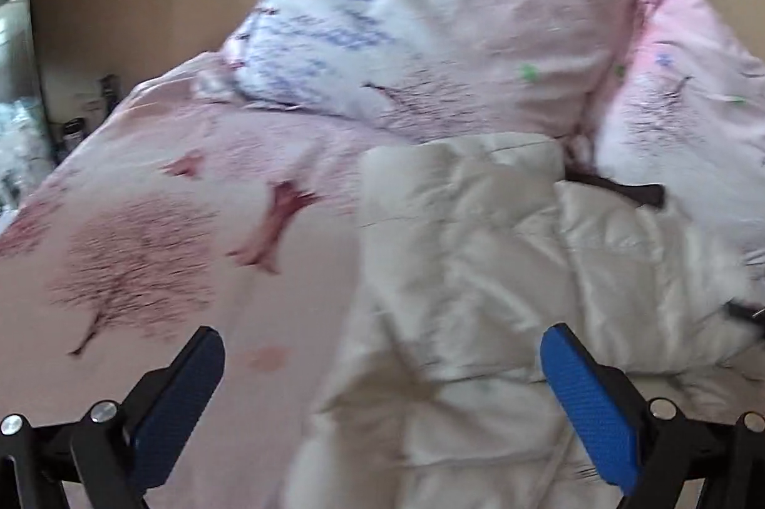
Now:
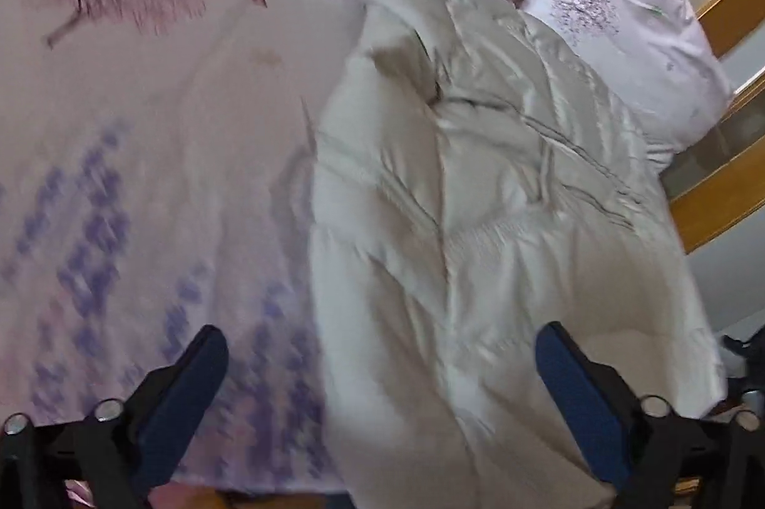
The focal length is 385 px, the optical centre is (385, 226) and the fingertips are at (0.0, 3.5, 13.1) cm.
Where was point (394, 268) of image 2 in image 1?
out of view
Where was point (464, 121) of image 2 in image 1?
[454, 425]
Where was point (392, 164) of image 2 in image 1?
out of view
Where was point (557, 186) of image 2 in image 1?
[565, 481]
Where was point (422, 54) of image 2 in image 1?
[400, 351]
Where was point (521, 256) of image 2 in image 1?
out of view
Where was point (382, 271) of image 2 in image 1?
out of view
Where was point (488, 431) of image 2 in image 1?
out of view
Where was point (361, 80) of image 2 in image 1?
[317, 449]
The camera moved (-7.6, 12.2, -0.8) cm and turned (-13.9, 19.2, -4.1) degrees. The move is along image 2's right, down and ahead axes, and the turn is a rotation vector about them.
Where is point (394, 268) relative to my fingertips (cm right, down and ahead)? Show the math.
In image 1: out of view, so can't triangulate
Estimated depth ≈ 13.2 cm
Right of the camera = (x - centre x) * depth / focal length = (394 - 385) * 13.2 / 385 = 0.3 cm
Down from the camera = (y - centre y) * depth / focal length = (268 - 226) * 13.2 / 385 = 1.4 cm
From the fingertips = (right, down, depth) - fingertips = (0.3, 1.4, 13.2) - (0.0, 3.5, 13.1) = (0.3, -2.1, 0.1) cm
Between the fingers? no
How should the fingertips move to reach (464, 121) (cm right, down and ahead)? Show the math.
In image 1: (454, 425)
Lens distortion: too large to triangulate
Estimated depth ≈ 21.5 cm
Right of the camera ≈ 4.6 cm
Down from the camera ≈ -6.1 cm
From the fingertips = (right, down, depth) - fingertips = (4.6, -6.1, 21.5) - (0.0, 3.5, 13.1) = (4.6, -9.6, 8.4) cm
Between the fingers? no
